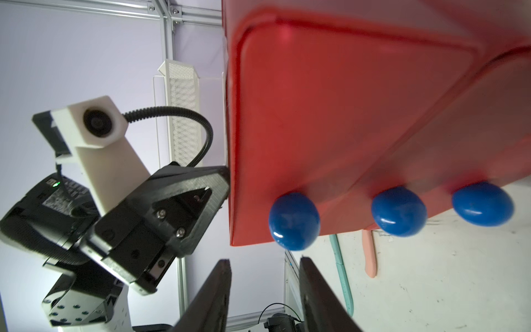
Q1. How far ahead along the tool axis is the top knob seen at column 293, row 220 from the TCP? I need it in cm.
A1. 1.6 cm

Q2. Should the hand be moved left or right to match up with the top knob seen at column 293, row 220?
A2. right

